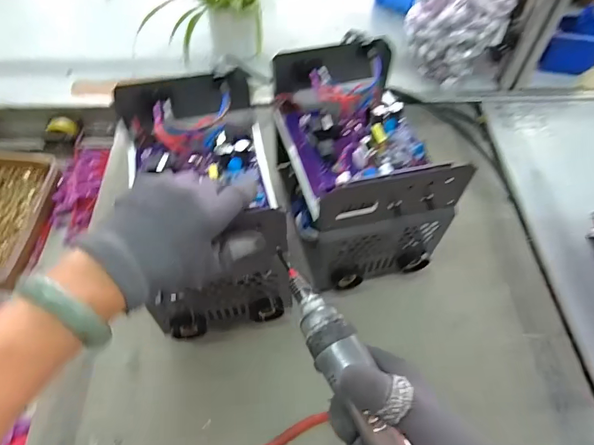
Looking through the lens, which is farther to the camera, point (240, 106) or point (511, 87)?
point (511, 87)

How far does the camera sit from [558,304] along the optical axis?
0.531 metres

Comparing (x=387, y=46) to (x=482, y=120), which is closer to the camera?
(x=387, y=46)

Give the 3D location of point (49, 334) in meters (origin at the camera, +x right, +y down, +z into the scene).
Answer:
(-0.155, 0.070, 0.263)

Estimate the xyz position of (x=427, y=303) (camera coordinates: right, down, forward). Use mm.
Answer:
(162, 100, 524)

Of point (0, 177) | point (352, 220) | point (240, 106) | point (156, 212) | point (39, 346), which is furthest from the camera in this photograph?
point (0, 177)

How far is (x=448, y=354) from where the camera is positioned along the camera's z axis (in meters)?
0.492

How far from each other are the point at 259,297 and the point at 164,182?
189mm

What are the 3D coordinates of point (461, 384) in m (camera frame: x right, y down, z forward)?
(0.184, 0.182, 0.472)

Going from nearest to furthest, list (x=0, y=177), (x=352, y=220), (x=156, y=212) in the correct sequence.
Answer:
(x=156, y=212) → (x=352, y=220) → (x=0, y=177)

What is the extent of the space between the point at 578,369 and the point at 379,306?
23.0 centimetres

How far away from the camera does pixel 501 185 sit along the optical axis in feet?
2.013

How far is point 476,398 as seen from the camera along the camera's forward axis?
1.511 ft

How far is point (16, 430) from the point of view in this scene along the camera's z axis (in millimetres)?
483

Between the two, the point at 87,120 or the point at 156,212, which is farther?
the point at 87,120

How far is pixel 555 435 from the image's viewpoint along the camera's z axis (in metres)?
0.439

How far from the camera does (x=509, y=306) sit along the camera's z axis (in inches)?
20.47

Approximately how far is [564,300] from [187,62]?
64.1 cm

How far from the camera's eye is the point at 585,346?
1.650 ft

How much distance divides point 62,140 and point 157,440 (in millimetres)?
525

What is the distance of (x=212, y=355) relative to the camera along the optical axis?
481 millimetres

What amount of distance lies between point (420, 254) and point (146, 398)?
13.75 inches

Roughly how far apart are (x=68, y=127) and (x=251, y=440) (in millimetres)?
584
